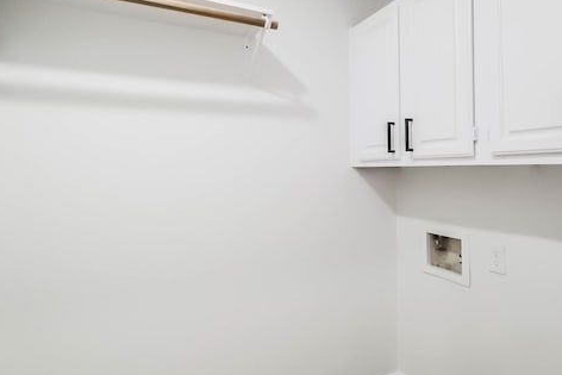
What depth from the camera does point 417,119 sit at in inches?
56.6

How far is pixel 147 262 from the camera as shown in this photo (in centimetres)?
160

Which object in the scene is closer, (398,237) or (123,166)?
(123,166)

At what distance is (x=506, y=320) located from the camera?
1.43 metres

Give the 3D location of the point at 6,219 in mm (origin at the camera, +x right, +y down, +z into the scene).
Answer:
(-1031, 115, 1416)

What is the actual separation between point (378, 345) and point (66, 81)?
2.12 meters

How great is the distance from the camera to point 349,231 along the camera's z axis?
6.40 feet

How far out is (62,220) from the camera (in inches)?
58.1

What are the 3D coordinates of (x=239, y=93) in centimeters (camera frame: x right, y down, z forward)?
(-20, -48, 169)

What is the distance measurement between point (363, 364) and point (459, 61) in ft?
5.78

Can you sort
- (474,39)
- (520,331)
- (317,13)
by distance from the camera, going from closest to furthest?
(474,39) → (520,331) → (317,13)

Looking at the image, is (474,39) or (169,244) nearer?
(474,39)

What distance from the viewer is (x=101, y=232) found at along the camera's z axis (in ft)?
5.02

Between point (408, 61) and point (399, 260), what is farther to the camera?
point (399, 260)

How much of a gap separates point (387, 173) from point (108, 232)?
1.50m

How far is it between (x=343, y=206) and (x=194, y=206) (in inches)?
32.3

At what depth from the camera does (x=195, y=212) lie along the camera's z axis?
65.0 inches

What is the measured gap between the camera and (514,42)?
1.00 metres

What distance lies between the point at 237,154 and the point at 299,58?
63 centimetres

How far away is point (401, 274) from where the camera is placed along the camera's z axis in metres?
2.04

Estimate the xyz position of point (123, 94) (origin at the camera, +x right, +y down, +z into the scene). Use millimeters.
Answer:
(-676, -410, 1523)

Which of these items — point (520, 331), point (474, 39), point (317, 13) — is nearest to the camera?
point (474, 39)

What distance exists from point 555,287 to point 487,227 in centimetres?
35
